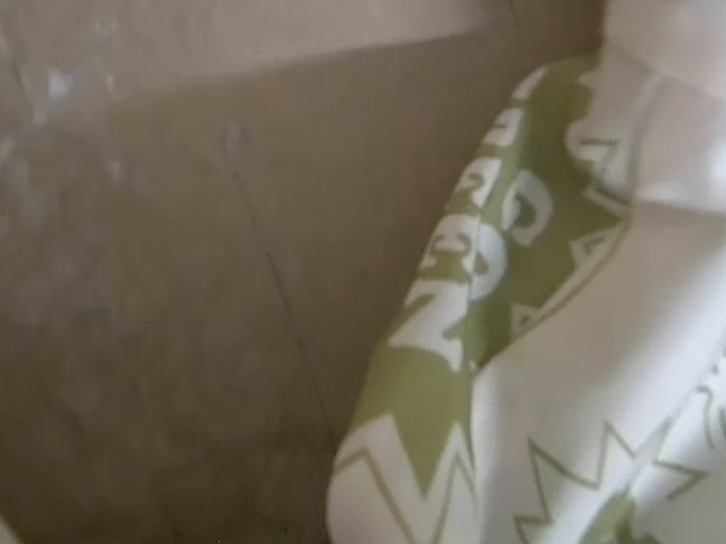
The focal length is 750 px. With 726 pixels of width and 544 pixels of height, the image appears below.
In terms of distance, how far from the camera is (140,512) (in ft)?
0.412

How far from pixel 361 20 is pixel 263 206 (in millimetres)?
32

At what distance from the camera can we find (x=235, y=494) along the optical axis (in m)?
0.127

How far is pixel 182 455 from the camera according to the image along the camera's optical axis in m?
0.125

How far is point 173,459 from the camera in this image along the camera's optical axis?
12.5cm

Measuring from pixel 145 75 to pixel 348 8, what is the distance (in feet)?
0.106

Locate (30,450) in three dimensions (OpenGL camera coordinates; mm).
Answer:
(-49, -25, -122)

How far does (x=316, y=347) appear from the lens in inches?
4.91

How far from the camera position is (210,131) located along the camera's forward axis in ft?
0.384

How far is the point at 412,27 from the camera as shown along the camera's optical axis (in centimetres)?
11.8

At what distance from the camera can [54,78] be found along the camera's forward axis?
0.113m

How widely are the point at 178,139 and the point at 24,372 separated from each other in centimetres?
4.0

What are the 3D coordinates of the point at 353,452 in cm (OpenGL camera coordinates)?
(-0.1, -1.8, -8.6)

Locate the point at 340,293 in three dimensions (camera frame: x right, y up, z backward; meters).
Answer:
(-0.003, -0.003, -0.124)

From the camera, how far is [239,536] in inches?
5.05
